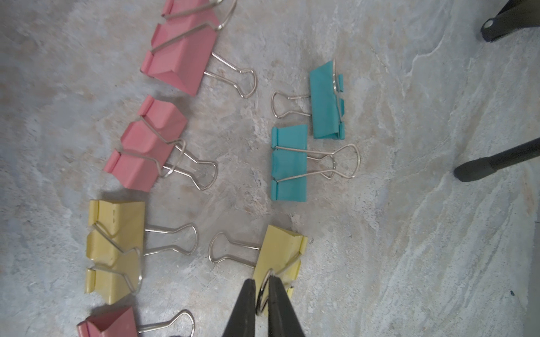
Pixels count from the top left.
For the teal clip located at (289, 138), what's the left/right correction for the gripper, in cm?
right 1.9 cm
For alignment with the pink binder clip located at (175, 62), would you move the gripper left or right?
left
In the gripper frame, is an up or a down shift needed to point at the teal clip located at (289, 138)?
up
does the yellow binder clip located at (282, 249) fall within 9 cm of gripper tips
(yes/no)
yes
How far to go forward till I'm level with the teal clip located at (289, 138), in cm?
7.2 cm
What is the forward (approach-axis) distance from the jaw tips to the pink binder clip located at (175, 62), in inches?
2.4 in
